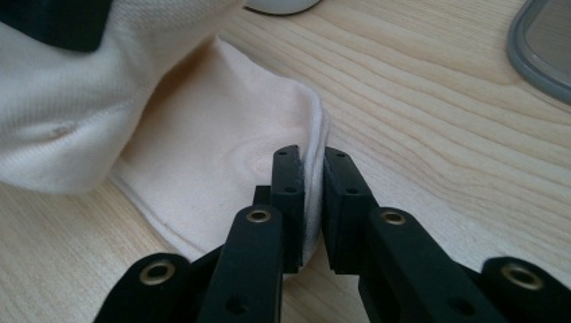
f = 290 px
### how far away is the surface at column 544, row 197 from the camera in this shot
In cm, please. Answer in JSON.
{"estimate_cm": 10.8}

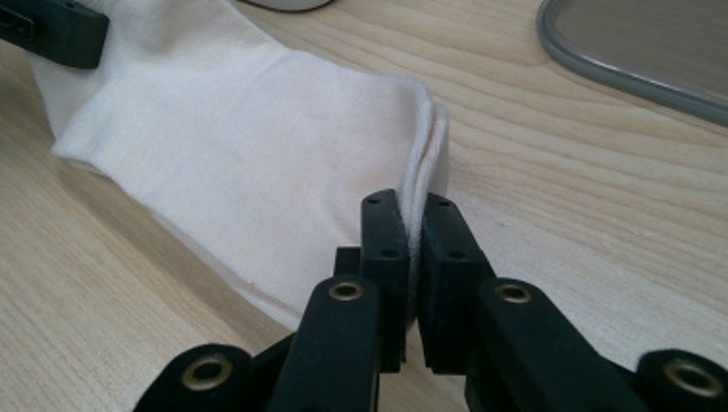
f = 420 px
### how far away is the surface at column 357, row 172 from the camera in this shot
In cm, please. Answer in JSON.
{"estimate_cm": 11.8}

